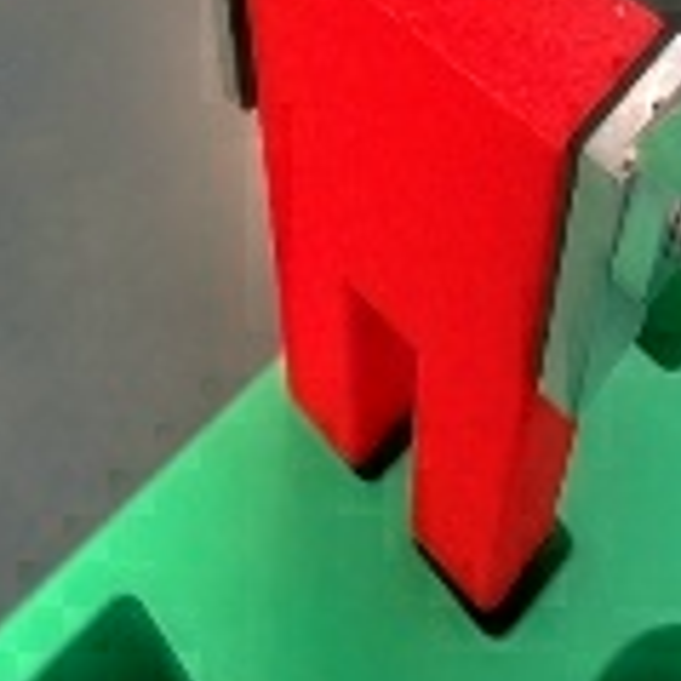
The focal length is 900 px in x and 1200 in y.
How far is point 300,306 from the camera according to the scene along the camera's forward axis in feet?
0.596

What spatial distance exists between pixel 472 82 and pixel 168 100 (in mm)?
243

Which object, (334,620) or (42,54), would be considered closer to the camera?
(334,620)

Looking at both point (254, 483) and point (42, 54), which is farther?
point (42, 54)

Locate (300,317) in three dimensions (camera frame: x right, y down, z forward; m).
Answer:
(-0.008, -0.003, 0.184)

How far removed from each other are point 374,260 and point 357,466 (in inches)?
2.47

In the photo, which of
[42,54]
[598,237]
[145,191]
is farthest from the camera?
[42,54]

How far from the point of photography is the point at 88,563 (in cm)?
19.7

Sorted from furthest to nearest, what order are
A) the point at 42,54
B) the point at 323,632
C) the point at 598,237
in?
the point at 42,54, the point at 323,632, the point at 598,237

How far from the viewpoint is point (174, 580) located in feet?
0.639

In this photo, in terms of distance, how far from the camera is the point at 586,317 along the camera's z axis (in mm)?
121

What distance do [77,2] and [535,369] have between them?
28.6cm

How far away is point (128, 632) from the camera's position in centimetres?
20.3

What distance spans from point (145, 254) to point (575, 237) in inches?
8.32

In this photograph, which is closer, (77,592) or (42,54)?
(77,592)

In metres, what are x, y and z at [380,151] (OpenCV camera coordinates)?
(0.006, -0.021, 0.135)

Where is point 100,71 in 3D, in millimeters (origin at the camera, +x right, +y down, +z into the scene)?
(-92, -77, 346)

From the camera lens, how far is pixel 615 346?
127 mm

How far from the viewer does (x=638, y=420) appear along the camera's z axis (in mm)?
208

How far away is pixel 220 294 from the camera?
0.295 m

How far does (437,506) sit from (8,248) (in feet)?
0.626

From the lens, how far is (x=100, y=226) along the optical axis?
1.018ft

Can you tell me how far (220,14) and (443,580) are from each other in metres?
0.101
